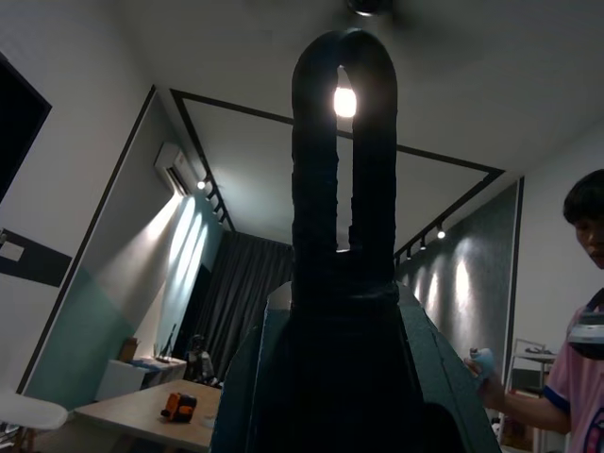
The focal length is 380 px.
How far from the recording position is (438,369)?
0.231 ft

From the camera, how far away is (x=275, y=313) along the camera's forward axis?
0.263 feet

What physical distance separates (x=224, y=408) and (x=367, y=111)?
0.063m

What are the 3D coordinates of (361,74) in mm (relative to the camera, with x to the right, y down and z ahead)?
(12, -30, 78)

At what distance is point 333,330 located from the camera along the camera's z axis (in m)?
0.075

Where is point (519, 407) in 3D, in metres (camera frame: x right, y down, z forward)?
(0.541, 0.462, 0.944)

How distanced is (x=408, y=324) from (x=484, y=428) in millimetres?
22

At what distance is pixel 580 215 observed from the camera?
0.909 meters

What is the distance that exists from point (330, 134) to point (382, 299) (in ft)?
0.112

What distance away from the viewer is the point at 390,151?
7.8 centimetres

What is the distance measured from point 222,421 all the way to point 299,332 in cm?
2.1

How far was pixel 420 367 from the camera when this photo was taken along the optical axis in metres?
0.070

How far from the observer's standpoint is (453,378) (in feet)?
0.227

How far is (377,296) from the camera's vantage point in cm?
7.6

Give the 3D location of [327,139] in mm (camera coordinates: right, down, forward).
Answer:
(5, -16, 75)

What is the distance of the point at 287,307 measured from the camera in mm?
80
